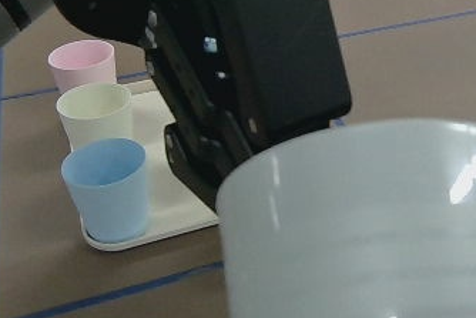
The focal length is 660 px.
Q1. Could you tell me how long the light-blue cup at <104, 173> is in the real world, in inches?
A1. I'd say 3.9 inches.

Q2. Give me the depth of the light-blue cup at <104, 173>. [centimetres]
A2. About 65.1 centimetres from the camera.

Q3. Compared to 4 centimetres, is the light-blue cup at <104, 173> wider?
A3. yes

